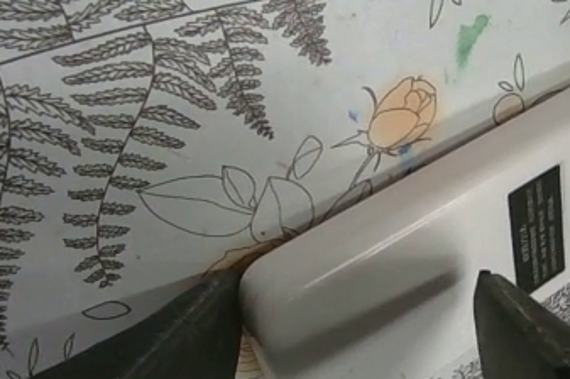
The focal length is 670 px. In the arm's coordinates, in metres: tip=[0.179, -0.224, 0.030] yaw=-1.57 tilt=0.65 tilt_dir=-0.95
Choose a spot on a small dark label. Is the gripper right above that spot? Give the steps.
Small dark label: at (537, 200)
Going straight down, the gripper lands at: (357, 286)
Offset right in the image: about 0.048 m
Offset up in the image: about 0.011 m
Image right, in the arm's axes = (cos(yaw), sin(yaw)) = (cos(-1.57), sin(-1.57)) = (0.001, -1.000)
Image up, in the arm's axes = (-sin(yaw), cos(yaw)) = (1.000, 0.001)
Move = offset right * image right + offset up * image up = 0.048 * (0.001, -1.000) + 0.011 * (1.000, 0.001) = (0.011, -0.048) m
New position = tip + move = (0.179, -0.224) + (0.011, -0.048) = (0.190, -0.272) m
Length of the move = sqrt(0.011^2 + (-0.048)^2) = 0.049 m
Lined up (within 0.02 m)? 0.049 >= 0.02, so no
